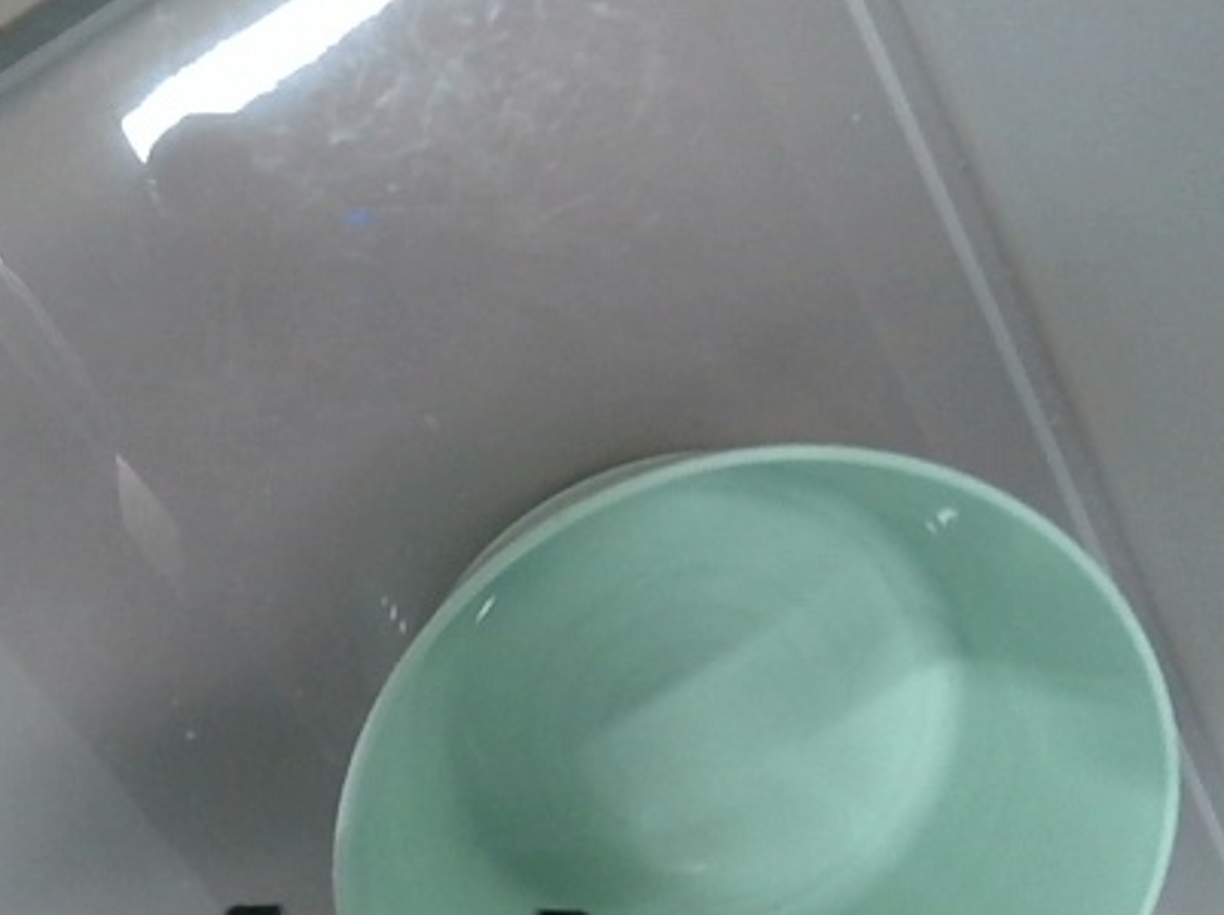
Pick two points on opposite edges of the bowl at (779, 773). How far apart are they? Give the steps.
True size ≈ 12.0 cm
Edges: (336, 835), (1181, 758)
Size in pixels = √((1181 - 336)² + (835 - 758)²) = 849 px
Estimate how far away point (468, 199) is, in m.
0.179
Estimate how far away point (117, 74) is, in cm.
16.8
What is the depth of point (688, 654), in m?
0.204
